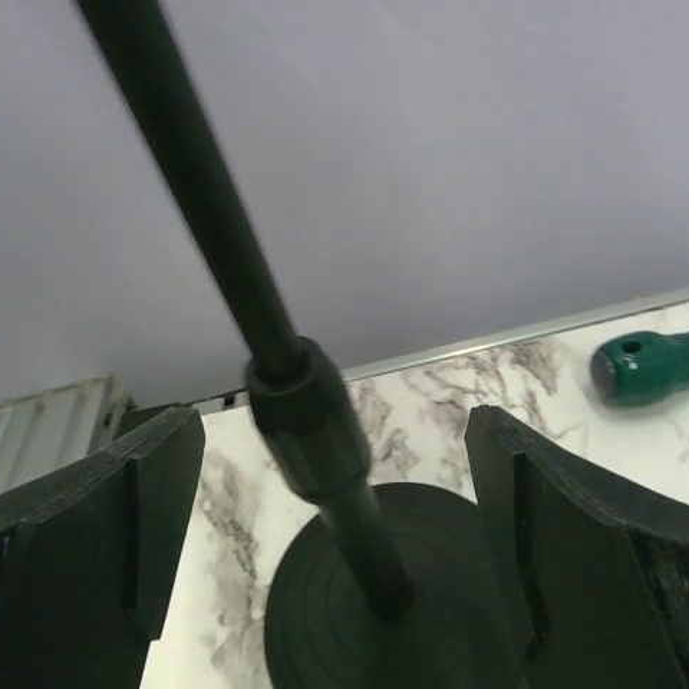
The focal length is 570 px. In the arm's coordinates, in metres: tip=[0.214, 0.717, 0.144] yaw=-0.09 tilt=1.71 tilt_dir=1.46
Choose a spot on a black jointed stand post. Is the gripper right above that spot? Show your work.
Black jointed stand post: at (383, 599)
Where the gripper would land: (333, 422)
Error right in the picture ≈ -0.001 m
Error up in the picture ≈ -0.008 m
Picture right, in the arm's axes = (cos(yaw), sin(yaw)) = (cos(-0.09), sin(-0.09)) = (0.996, -0.090)
Picture up, in the arm's axes = (-sin(yaw), cos(yaw)) = (0.090, 0.996)
Move = error right · picture right + error up · picture up = -0.001 · (0.996, -0.090) + (-0.008) · (0.090, 0.996) = (-0.002, -0.008) m
New position = tip + move = (0.214, 0.717) + (-0.002, -0.008) = (0.212, 0.709) m
Distance to move = √((-0.002)² + (-0.008)²) = 0.008 m
Lined up (within 0.02 m)? 0.008 < 0.02, so yes
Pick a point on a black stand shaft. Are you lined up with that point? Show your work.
Black stand shaft: at (300, 402)
Where the gripper would land: (333, 422)
Error right in the picture ≈ -0.002 m
Error up in the picture ≈ -0.014 m, ignoring height (the point only appears above the landing spot because of the viewpoint)
Picture right, in the arm's axes = (cos(yaw), sin(yaw)) = (cos(-0.09), sin(-0.09)) = (0.996, -0.090)
Picture up, in the arm's axes = (-sin(yaw), cos(yaw)) = (0.090, 0.996)
Move = error right · picture right + error up · picture up = -0.002 · (0.996, -0.090) + (-0.014) · (0.090, 0.996) = (-0.003, -0.014) m
New position = tip + move = (0.214, 0.717) + (-0.003, -0.014) = (0.211, 0.703) m
Distance to move = √((-0.003)² + (-0.014)²) = 0.014 m
Lined up (within 0.02 m)? 0.014 < 0.02, so yes
